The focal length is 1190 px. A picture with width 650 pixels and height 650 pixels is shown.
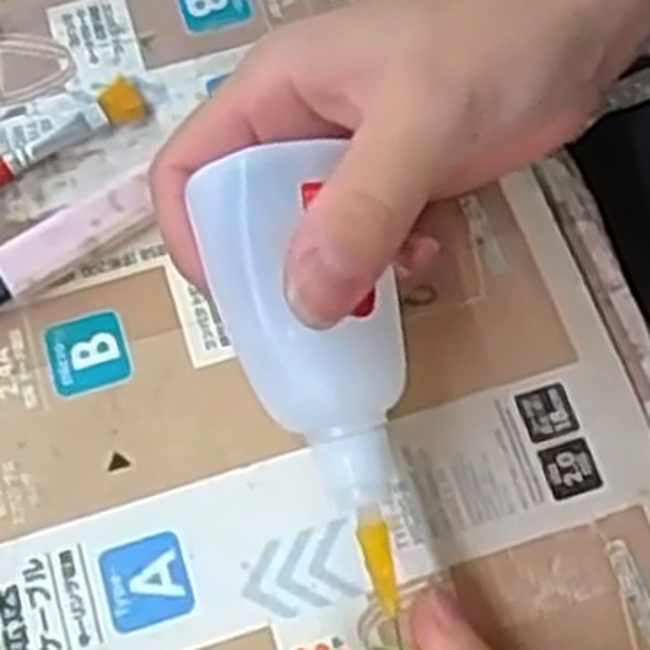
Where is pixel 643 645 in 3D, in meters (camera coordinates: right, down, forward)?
(0.073, 0.073, 0.286)

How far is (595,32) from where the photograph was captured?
0.269 metres

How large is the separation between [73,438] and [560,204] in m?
0.144

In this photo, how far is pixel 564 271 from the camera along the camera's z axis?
31.7cm

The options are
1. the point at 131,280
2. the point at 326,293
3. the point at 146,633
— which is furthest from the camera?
the point at 131,280

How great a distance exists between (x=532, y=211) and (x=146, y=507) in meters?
0.128

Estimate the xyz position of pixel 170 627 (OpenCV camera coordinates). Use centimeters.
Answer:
(-3.6, 7.1, 28.4)

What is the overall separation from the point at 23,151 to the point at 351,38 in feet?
0.363

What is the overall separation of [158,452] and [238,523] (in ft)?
0.088

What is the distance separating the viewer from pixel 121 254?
31.6 cm

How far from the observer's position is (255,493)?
29.5 cm

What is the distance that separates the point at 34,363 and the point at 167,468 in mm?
44

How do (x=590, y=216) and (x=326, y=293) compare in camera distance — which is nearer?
(x=326, y=293)

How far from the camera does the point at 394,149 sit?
0.243m

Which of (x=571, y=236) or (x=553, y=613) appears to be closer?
(x=553, y=613)

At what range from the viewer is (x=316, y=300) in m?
0.236

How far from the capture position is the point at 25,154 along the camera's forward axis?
32.2cm

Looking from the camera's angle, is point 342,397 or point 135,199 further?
point 135,199

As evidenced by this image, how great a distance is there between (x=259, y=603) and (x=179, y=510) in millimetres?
29

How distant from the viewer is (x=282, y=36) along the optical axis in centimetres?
26.5

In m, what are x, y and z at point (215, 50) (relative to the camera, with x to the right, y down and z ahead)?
(-0.032, -0.080, 0.340)

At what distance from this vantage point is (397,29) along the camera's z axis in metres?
0.259

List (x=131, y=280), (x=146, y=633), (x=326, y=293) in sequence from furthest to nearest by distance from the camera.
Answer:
(x=131, y=280) → (x=146, y=633) → (x=326, y=293)
